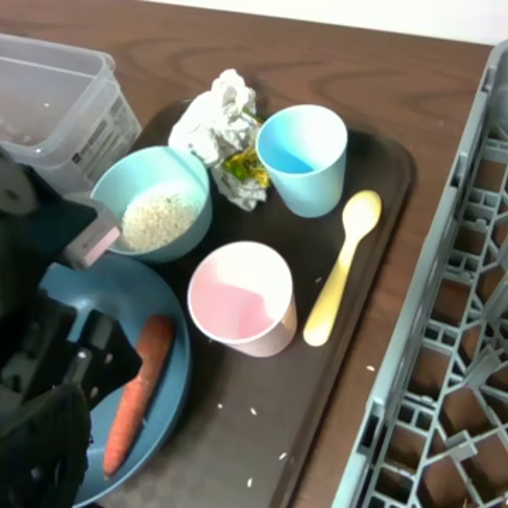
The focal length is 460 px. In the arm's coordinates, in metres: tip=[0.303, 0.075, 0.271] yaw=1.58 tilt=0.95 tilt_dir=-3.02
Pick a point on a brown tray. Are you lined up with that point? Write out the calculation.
Brown tray: at (227, 445)
Where the gripper would land if lowered vertically: (356, 474)
Offset right in the picture ~ -0.106 m
Offset up in the picture ~ 0.026 m
Picture right, in the arm's axes = (cos(yaw), sin(yaw)) = (cos(1.58), sin(1.58)) = (-0.009, 1.000)
Picture up, in the arm's axes = (-sin(yaw), cos(yaw)) = (-1.000, -0.009)
Move = offset right * picture right + offset up * picture up = -0.106 * (-0.009, 1.000) + 0.026 * (-1.000, -0.009) = (-0.025, -0.106) m
Goal = tip + move = (0.303, 0.075) + (-0.025, -0.106) = (0.278, -0.031) m
Length of the move = sqrt((-0.025)**2 + (-0.106)**2) = 0.109 m
Lined up (within 0.02 m)? 0.109 >= 0.02, so no
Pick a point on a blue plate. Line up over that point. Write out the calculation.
Blue plate: at (117, 288)
Where the gripper would land if lowered vertically: (356, 474)
Offset right in the picture ~ -0.212 m
Offset up in the picture ~ 0.156 m
Picture right, in the arm's axes = (cos(yaw), sin(yaw)) = (cos(1.58), sin(1.58)) = (-0.009, 1.000)
Picture up, in the arm's axes = (-sin(yaw), cos(yaw)) = (-1.000, -0.009)
Move = offset right * picture right + offset up * picture up = -0.212 * (-0.009, 1.000) + 0.156 * (-1.000, -0.009) = (-0.154, -0.213) m
Goal = tip + move = (0.303, 0.075) + (-0.154, -0.213) = (0.149, -0.138) m
Length of the move = sqrt((-0.154)**2 + (-0.213)**2) = 0.263 m
Lined up to begin with (within 0.02 m)? 0.263 >= 0.02, so no
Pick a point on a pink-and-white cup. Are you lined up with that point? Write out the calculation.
Pink-and-white cup: at (240, 287)
Where the gripper would land if lowered vertically: (356, 474)
Offset right in the picture ~ -0.092 m
Offset up in the picture ~ 0.144 m
Picture right, in the arm's axes = (cos(yaw), sin(yaw)) = (cos(1.58), sin(1.58)) = (-0.009, 1.000)
Picture up, in the arm's axes = (-sin(yaw), cos(yaw)) = (-1.000, -0.009)
Move = offset right * picture right + offset up * picture up = -0.092 * (-0.009, 1.000) + 0.144 * (-1.000, -0.009) = (-0.143, -0.093) m
Goal = tip + move = (0.303, 0.075) + (-0.143, -0.093) = (0.160, -0.018) m
Length of the move = sqrt((-0.143)**2 + (-0.093)**2) = 0.171 m
Lined up (within 0.02 m)? 0.171 >= 0.02, so no
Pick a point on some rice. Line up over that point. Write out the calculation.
Rice: at (161, 213)
Where the gripper would land if lowered vertically: (356, 474)
Offset right in the picture ~ -0.187 m
Offset up in the picture ~ 0.241 m
Picture right, in the arm's axes = (cos(yaw), sin(yaw)) = (cos(1.58), sin(1.58)) = (-0.009, 1.000)
Picture up, in the arm's axes = (-sin(yaw), cos(yaw)) = (-1.000, -0.009)
Move = offset right * picture right + offset up * picture up = -0.187 * (-0.009, 1.000) + 0.241 * (-1.000, -0.009) = (-0.239, -0.189) m
Goal = tip + move = (0.303, 0.075) + (-0.239, -0.189) = (0.064, -0.114) m
Length of the move = sqrt((-0.239)**2 + (-0.189)**2) = 0.305 m
Lined up to begin with (within 0.02 m)? 0.305 >= 0.02, so no
